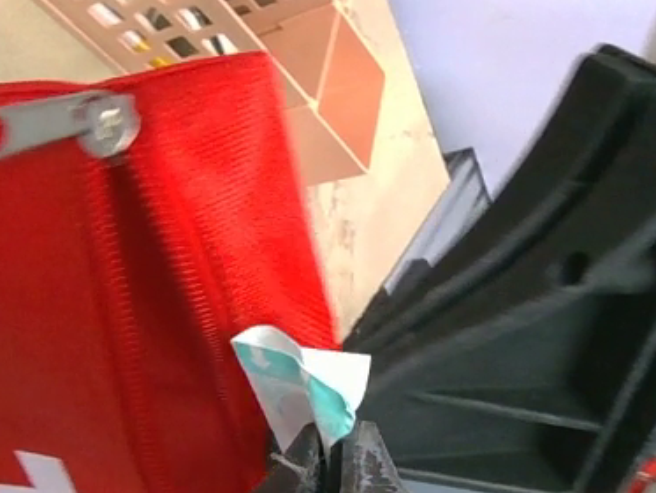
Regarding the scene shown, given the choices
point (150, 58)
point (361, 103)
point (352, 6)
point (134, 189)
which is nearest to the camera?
point (134, 189)

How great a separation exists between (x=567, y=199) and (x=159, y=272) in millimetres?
94

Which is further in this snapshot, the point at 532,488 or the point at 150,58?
the point at 150,58

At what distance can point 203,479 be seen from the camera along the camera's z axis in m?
0.15

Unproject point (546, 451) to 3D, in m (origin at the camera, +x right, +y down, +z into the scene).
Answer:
(0.056, 0.053, 0.187)

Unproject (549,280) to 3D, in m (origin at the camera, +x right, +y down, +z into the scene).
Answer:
(0.048, 0.007, 0.159)

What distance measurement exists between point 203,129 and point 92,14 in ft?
1.03

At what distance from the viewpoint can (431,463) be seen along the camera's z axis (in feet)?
0.59

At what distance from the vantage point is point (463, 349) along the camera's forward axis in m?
0.17

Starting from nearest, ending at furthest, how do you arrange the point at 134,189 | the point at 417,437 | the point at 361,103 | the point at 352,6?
1. the point at 134,189
2. the point at 417,437
3. the point at 361,103
4. the point at 352,6

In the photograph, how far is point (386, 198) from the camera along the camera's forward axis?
0.68m

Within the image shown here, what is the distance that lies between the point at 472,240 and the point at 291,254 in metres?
0.06

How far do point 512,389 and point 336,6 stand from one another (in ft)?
1.14

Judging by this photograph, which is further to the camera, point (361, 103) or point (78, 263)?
point (361, 103)

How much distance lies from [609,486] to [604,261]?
0.198ft

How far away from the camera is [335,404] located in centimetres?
13.3

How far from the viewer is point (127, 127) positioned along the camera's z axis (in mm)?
119

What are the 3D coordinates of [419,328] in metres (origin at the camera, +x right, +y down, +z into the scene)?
(0.021, 0.019, 0.171)

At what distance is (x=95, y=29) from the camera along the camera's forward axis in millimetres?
412

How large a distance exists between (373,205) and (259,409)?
0.52 metres

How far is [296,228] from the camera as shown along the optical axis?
0.452ft

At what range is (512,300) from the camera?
0.532 feet

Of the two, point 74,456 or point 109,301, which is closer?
point 109,301
